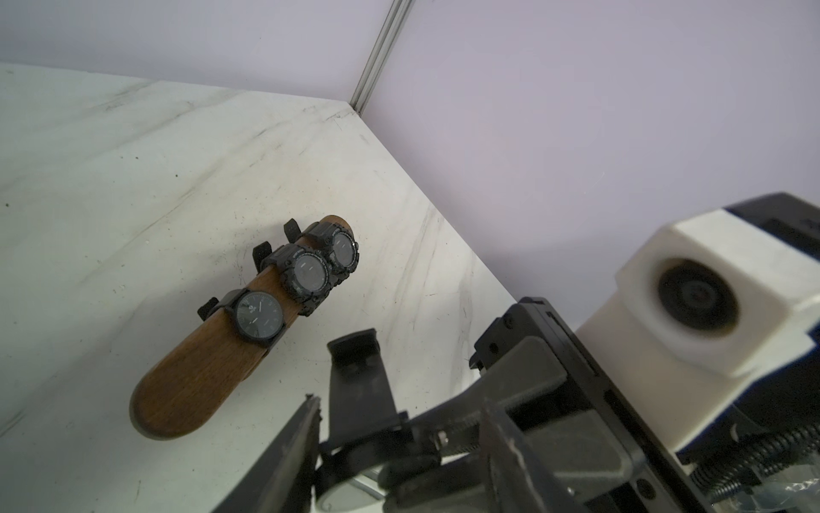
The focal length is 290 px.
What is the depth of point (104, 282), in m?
0.271
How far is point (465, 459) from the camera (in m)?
0.099
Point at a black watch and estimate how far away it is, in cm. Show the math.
Location: (252, 307)
Opposite edges: (237, 330), (254, 291)
Size in pixels = √((254 - 237)² + (330 - 291)²) = 43 px
Actual size ≈ 3.3 cm
Depth = focal length · actual size / size in pixels = 290 · 3.3 / 43 = 22.3 cm
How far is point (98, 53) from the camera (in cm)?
40.0
